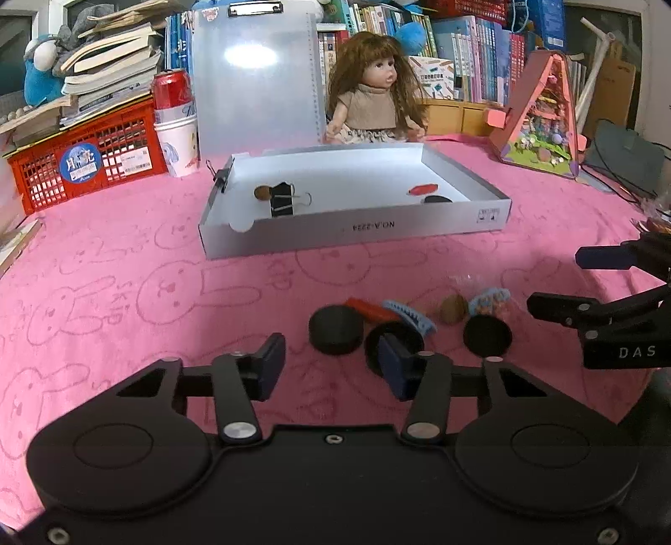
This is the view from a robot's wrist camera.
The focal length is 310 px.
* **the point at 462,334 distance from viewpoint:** 189 millimeters
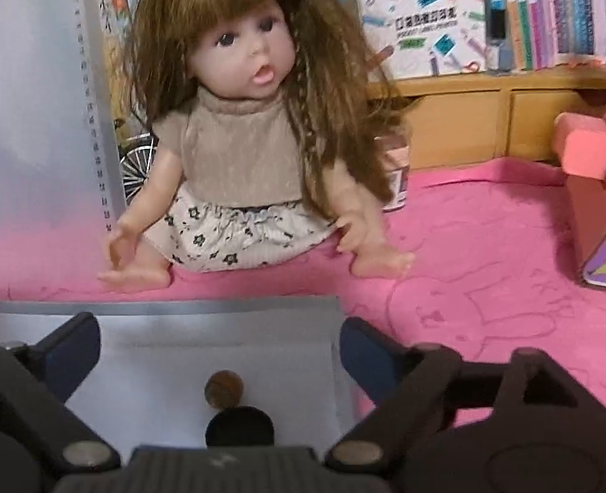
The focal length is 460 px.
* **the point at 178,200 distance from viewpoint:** 342 millimeters
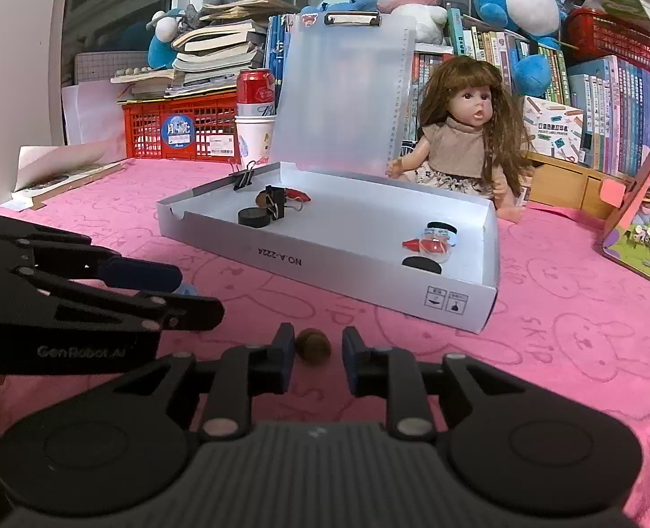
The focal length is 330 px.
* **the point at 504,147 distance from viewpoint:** 410 millimeters
